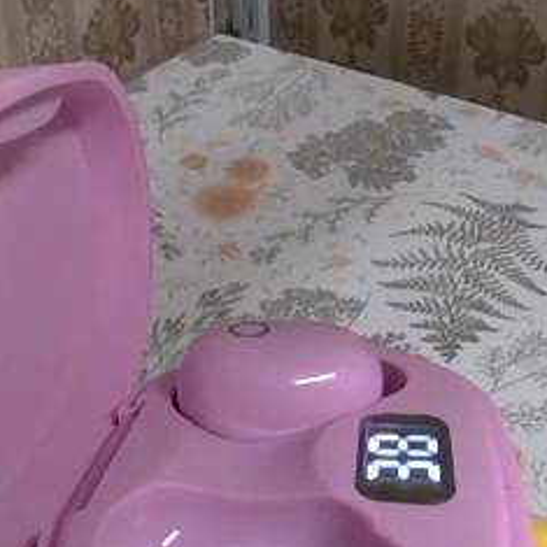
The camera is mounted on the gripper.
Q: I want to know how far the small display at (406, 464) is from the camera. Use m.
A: approx. 0.082 meters
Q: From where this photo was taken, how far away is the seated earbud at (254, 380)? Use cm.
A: approx. 9.0 centimeters
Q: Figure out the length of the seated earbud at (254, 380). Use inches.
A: approx. 0.8 inches
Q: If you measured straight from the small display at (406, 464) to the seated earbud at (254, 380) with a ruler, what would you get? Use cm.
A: approx. 1.7 centimeters
